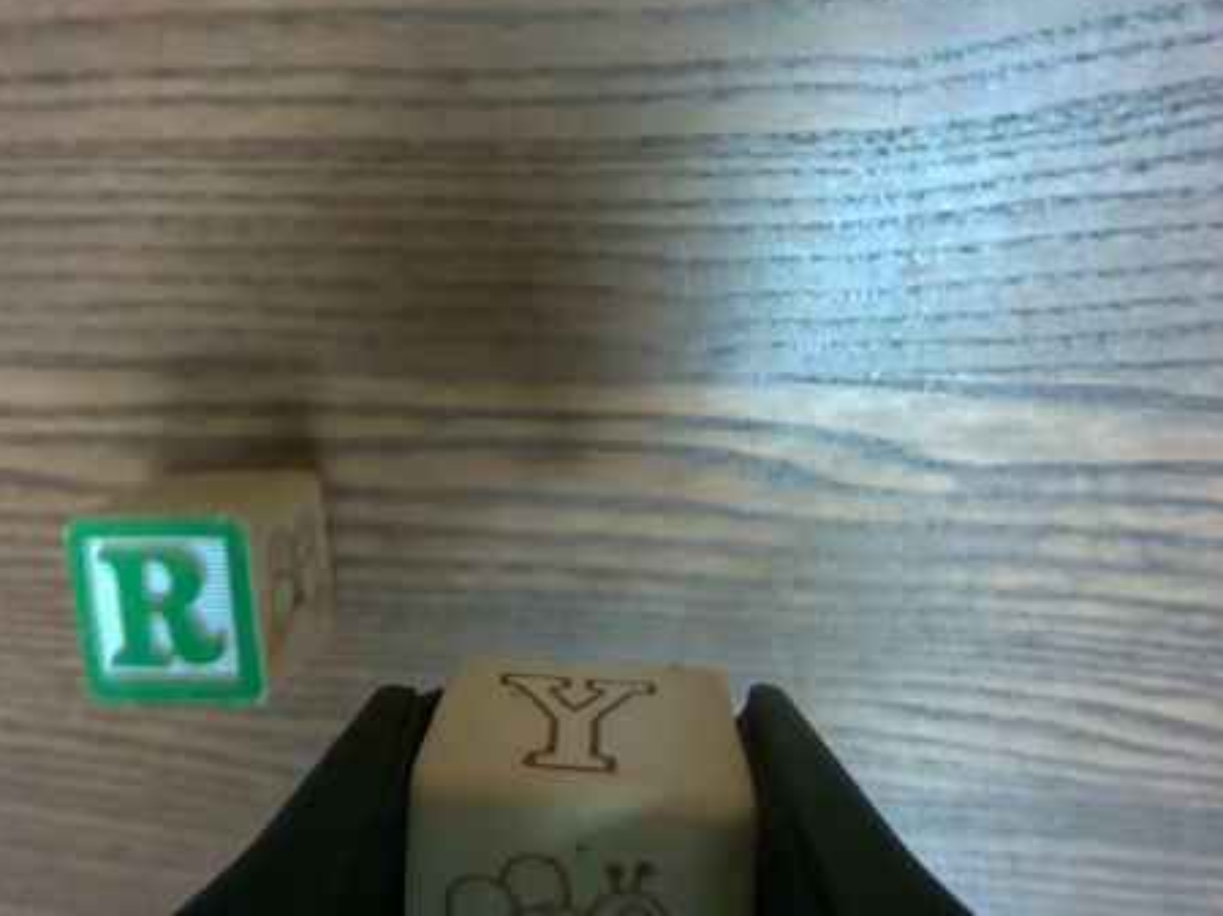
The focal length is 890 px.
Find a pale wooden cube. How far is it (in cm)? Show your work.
Location: (582, 784)
Edges: (411, 786), (751, 786)
Size in the image = 751 − 411 = 340 px
Actual size ≈ 3.0 cm
Depth = focal length × actual size ÷ size in the image = 890 × 3.0 ÷ 340 = 7.9 cm
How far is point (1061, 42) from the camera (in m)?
0.132
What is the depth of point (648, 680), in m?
0.093
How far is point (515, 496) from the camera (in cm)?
15.5
